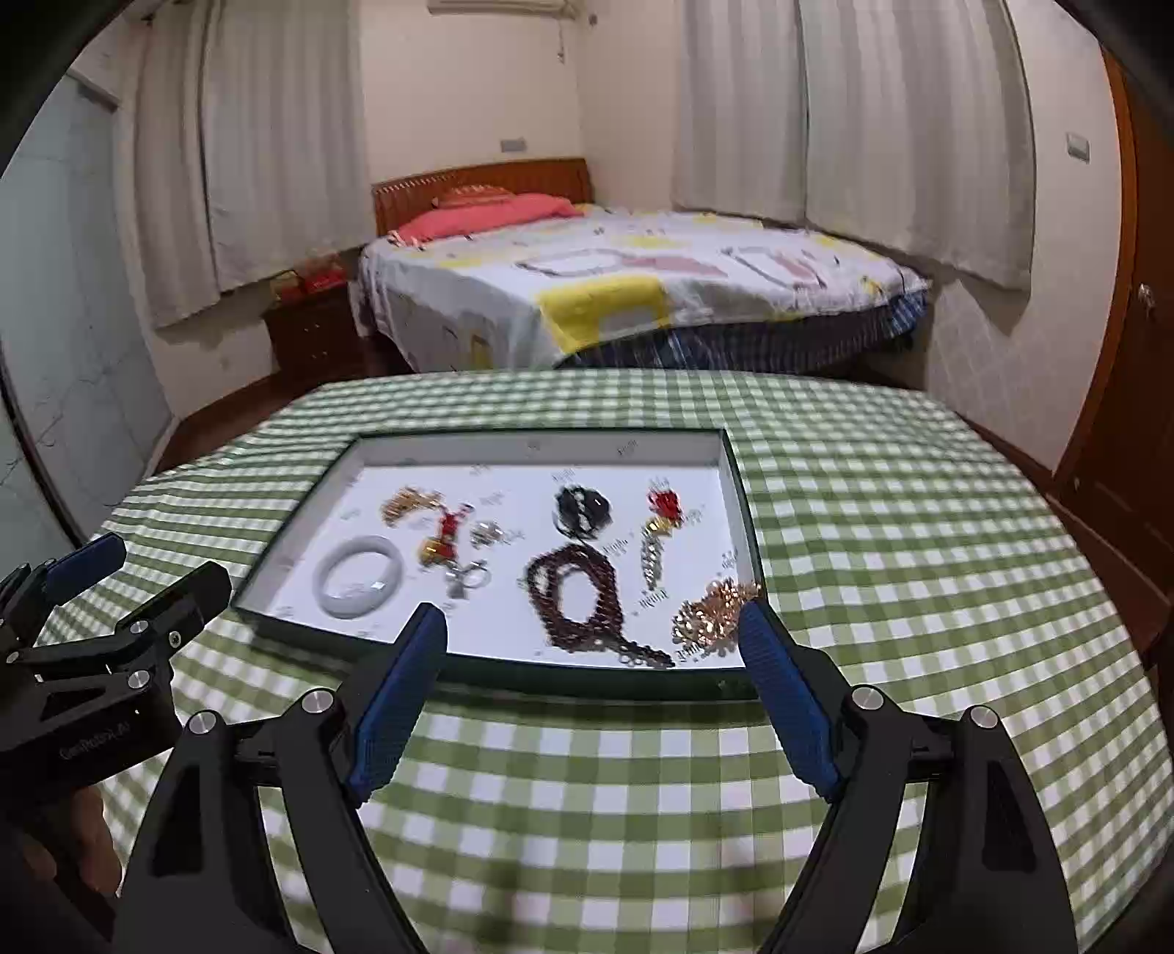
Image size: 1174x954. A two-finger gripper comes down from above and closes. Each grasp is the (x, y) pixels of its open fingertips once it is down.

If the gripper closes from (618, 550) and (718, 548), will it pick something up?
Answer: No

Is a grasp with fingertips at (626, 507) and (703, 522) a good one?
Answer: Yes

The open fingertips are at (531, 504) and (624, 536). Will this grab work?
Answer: No

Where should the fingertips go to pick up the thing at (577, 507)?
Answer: [[532, 511], [636, 505]]

